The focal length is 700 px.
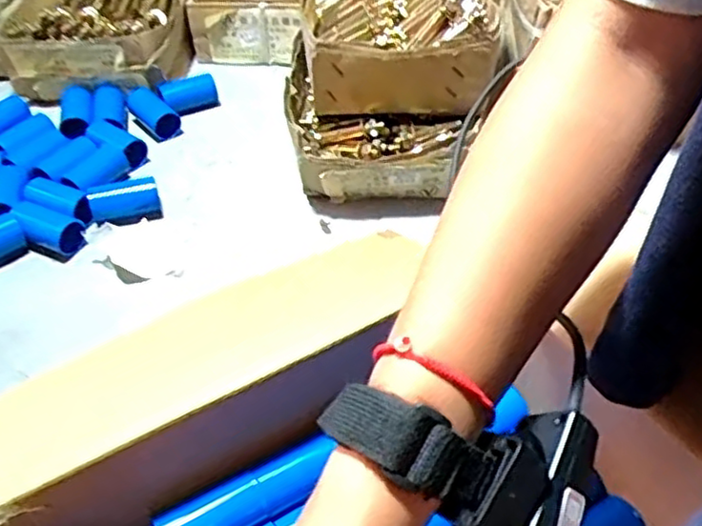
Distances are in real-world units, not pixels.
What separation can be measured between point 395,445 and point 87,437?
0.25 m

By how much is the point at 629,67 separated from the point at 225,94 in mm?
502

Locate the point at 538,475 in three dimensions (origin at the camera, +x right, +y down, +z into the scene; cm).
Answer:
(6.3, 7.1, 23.5)

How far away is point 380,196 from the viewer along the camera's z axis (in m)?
0.60

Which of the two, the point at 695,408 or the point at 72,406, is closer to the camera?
the point at 695,408

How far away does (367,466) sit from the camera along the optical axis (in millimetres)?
230

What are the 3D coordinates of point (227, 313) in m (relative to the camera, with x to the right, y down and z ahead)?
(-0.074, 0.031, 0.420)

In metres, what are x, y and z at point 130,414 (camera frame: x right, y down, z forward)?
(-0.131, 0.090, 0.414)

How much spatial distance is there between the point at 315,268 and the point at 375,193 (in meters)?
0.17

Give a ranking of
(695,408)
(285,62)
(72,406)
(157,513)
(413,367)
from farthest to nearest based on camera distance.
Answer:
(285,62)
(72,406)
(157,513)
(695,408)
(413,367)

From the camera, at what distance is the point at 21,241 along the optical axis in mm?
529

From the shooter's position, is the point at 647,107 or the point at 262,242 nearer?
the point at 647,107

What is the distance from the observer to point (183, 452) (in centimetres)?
33.5

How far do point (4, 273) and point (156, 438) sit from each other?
10.47 inches

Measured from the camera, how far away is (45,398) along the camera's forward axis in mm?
384

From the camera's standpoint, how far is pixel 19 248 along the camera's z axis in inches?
20.86

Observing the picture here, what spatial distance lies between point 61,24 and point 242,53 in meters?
0.18

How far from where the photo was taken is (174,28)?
0.68 metres

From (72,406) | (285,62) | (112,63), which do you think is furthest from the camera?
(285,62)

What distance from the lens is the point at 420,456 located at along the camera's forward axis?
23.0cm

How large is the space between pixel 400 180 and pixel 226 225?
0.578 ft

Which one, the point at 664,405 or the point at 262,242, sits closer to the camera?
the point at 664,405

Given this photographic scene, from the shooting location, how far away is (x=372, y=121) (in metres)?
0.56
